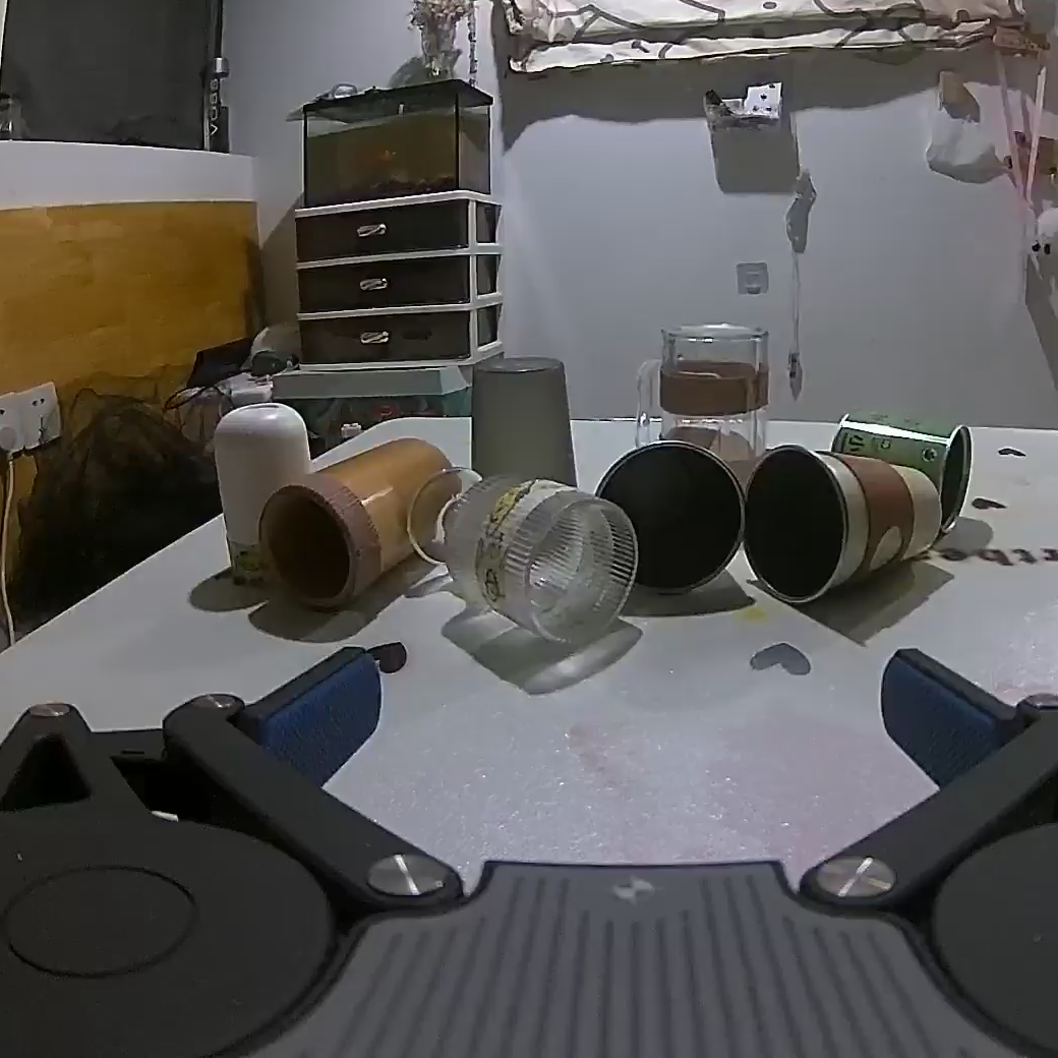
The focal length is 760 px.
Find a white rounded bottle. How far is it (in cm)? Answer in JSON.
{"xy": [260, 474], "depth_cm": 40.7}
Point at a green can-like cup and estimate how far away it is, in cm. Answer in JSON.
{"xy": [913, 449], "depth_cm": 46.9}
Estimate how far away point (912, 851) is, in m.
0.063
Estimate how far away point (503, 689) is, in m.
0.327
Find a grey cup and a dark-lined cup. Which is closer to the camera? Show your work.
Grey cup: at (523, 423), depth ~ 47.4 cm
Dark-lined cup: at (670, 515), depth ~ 42.0 cm
Comparison: 42.0 < 47.4
Closer: dark-lined cup
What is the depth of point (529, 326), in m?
1.412
